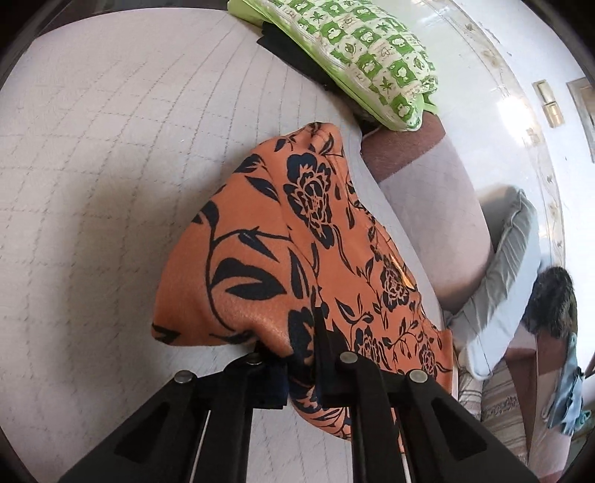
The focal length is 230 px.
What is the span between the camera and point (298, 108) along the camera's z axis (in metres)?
0.313

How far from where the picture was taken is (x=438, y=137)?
1.440 ft

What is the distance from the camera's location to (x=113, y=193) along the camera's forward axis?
11.6 centimetres

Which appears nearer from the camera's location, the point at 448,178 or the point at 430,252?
the point at 448,178

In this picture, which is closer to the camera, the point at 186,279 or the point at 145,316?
the point at 186,279

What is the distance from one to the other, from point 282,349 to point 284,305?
0.016 meters

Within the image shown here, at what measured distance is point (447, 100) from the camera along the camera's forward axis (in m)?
0.508

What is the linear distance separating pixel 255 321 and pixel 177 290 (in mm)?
32

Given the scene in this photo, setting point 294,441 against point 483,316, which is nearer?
point 294,441

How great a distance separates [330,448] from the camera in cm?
17.0

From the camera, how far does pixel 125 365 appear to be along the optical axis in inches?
3.71

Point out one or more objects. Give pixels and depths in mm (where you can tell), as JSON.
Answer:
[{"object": "pale blue-grey cushion", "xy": [510, 268]}, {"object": "green patterned cushion", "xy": [364, 60]}, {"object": "pale quilted sofa seat", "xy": [111, 167], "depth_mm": 117}]

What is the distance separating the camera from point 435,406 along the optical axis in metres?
0.052

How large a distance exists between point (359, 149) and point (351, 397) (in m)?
0.475

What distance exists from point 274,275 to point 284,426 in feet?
0.491

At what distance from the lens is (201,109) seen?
187mm

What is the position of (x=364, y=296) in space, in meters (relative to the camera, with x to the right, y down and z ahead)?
(0.068, 0.042, 0.218)

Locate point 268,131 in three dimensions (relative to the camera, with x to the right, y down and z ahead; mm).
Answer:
(-33, -148, 247)
